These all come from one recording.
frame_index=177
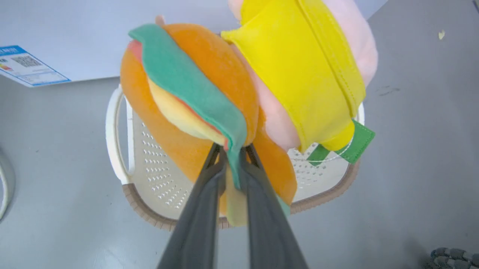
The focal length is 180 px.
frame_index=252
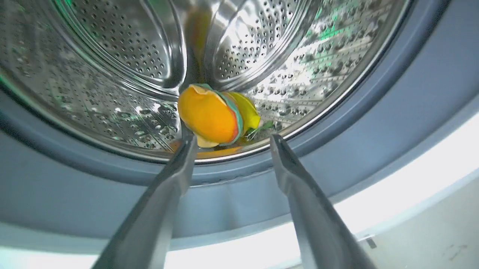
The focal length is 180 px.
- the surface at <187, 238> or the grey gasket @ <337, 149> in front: The surface at <187, 238>.
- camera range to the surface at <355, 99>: 19.4 cm.
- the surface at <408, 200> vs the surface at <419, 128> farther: The surface at <408, 200>.
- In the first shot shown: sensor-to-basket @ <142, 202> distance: 20.2 cm.
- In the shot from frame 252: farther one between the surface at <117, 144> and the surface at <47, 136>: The surface at <117, 144>.
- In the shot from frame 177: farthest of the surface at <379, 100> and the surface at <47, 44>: The surface at <379, 100>.
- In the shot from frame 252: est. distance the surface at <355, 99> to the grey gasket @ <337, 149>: 6.0 cm.
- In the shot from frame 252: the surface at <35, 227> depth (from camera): 8.7 cm.
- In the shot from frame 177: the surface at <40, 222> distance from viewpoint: 30.5 cm.
